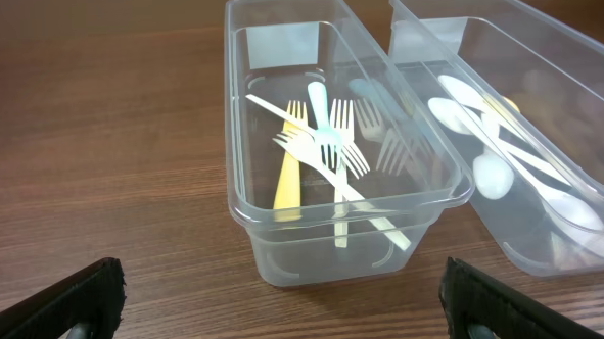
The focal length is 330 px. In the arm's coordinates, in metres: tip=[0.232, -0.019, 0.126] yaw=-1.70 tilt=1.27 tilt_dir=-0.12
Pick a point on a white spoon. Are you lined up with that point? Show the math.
White spoon: pixel (570, 207)
Spot straight below the gripper: below the picture
Offset right in the picture ≈ 0.172 m
Offset up in the picture ≈ 0.078 m
Picture right, in the arm's axes = (cos(yaw), sin(yaw)) = (cos(-1.70), sin(-1.70)) = (-0.129, -0.992)
Picture up, in the arm's axes = (-sin(yaw), cos(yaw)) = (0.992, -0.129)
Move = offset right · picture right + offset up · picture up = 0.172 · (-0.129, -0.992) + 0.078 · (0.992, -0.129) = (0.055, -0.181) m
Goal = tip + move = (0.232, -0.019) + (0.055, -0.181) = (0.287, -0.200) m
Distance to move = √(0.055² + (-0.181)²) = 0.189 m
Lined up (within 0.02 m)? 0.189 ≥ 0.02, so no
